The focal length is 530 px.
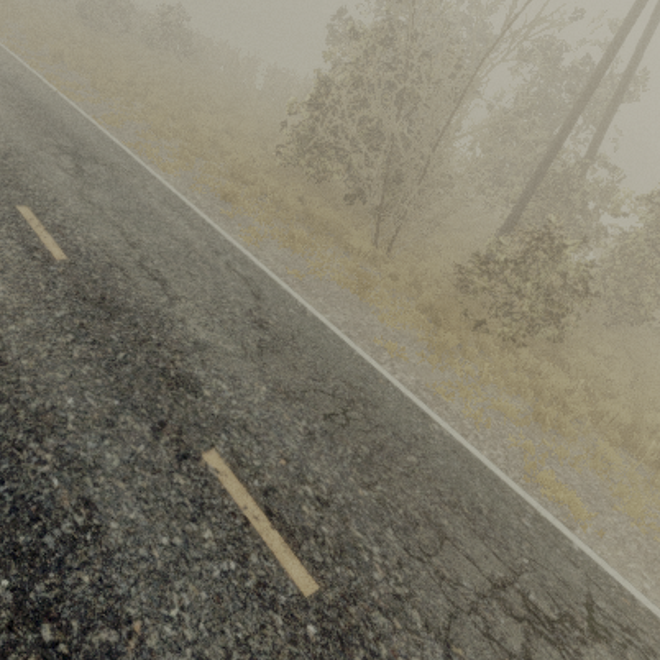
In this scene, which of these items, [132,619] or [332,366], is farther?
[332,366]

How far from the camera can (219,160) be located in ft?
49.4

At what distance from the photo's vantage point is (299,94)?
25.6 metres

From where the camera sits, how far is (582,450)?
9.11 meters

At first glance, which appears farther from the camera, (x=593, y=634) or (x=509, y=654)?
(x=593, y=634)

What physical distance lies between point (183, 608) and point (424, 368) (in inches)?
238

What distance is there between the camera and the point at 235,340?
7.63m

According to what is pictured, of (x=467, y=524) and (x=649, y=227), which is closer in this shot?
(x=467, y=524)

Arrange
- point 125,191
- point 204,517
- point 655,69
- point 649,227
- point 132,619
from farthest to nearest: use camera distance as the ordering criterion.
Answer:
1. point 655,69
2. point 649,227
3. point 125,191
4. point 204,517
5. point 132,619

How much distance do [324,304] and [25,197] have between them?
222 inches

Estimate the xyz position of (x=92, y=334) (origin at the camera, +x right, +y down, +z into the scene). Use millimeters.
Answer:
(-3023, 30, 6587)

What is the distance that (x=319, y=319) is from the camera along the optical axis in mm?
9226

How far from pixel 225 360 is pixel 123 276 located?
2.26 metres

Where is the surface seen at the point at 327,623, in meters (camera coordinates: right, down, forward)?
(-0.03, 2.47, 4.72)

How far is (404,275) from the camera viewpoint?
12070 millimetres

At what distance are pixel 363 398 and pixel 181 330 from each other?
9.07ft

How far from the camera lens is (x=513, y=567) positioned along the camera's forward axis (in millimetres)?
6106

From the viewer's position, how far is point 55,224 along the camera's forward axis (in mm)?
8422

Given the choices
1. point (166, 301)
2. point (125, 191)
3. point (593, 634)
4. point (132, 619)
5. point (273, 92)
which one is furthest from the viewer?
point (273, 92)

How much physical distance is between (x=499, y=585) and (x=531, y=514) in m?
1.49

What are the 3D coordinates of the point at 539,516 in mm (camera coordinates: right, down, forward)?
(2663, 2346, 7074)

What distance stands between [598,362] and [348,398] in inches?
285

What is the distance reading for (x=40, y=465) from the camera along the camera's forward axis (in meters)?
4.90
